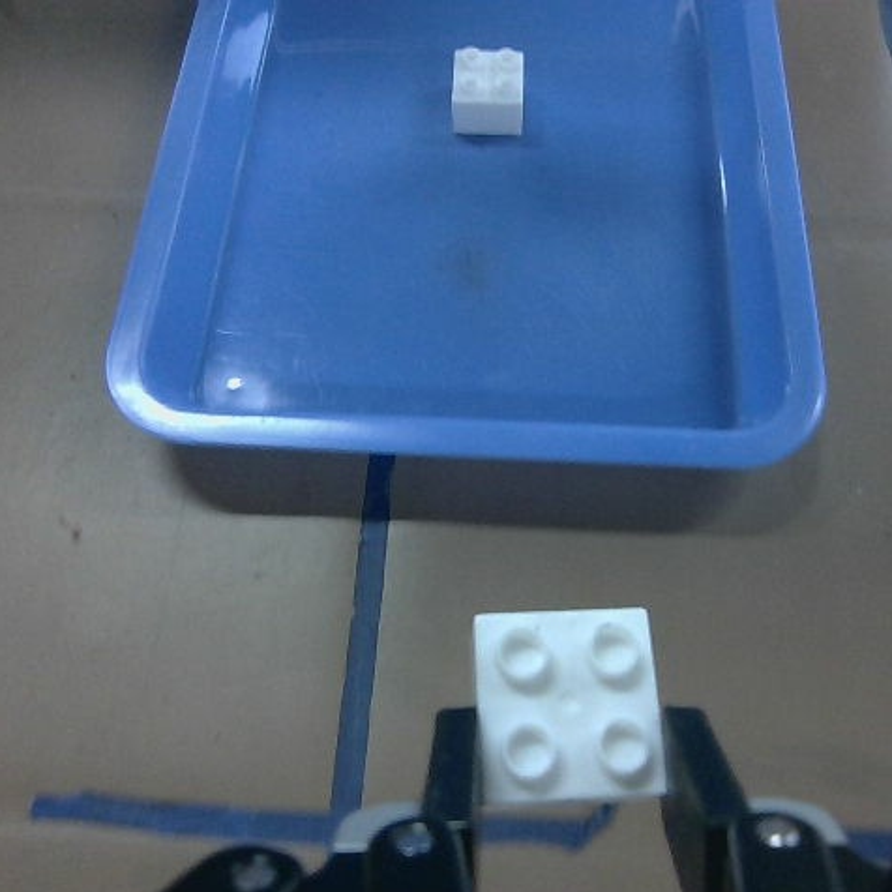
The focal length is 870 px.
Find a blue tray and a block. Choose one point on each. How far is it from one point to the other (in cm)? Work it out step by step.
Blue tray: at (362, 280), depth ≈ 36.9 cm
Block: at (566, 679), depth ≈ 14.6 cm
Difference in the image plane ≈ 13.2 cm
Depth difference = 36.9 - 14.6 = 22.3 cm
Distance = √(difference in the image plane² + depth difference²) = √(13.2² + 22.3²) = 25.9 cm
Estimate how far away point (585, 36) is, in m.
0.435
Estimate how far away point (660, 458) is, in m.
0.302
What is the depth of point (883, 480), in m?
0.336
